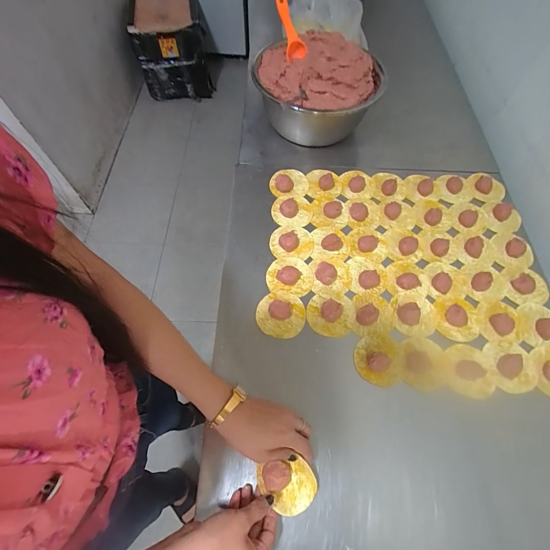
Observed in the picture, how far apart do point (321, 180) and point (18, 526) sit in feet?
2.03

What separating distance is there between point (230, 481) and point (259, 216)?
0.44 metres

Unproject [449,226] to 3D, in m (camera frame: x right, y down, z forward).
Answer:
(0.349, -0.098, 0.600)

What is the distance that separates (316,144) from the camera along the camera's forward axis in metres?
0.68

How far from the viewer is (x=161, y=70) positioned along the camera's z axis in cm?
175.9

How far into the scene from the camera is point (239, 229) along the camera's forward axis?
57.9 cm

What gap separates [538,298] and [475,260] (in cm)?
11.9

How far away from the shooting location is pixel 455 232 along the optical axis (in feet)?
1.94

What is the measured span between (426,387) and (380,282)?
184mm

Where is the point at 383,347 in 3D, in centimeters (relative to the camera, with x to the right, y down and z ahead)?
(17.9, 12.0, 49.2)

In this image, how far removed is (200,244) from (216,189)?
1.268ft

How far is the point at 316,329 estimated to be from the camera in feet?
1.66

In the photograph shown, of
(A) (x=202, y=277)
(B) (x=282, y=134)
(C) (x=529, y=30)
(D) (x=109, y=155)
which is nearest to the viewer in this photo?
(B) (x=282, y=134)

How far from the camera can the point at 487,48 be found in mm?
941

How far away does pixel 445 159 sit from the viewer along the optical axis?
0.78 metres

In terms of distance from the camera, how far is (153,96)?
1.85 metres

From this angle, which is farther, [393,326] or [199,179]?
[199,179]

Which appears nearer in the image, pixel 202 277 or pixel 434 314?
pixel 434 314

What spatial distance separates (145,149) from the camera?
6.048ft

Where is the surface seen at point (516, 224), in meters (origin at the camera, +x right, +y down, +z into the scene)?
(0.480, -0.101, 0.596)

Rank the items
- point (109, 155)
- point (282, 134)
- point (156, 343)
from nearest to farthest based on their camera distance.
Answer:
point (156, 343), point (282, 134), point (109, 155)

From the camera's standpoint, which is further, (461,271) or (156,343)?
(461,271)

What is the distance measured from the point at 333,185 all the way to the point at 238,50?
7.009 ft
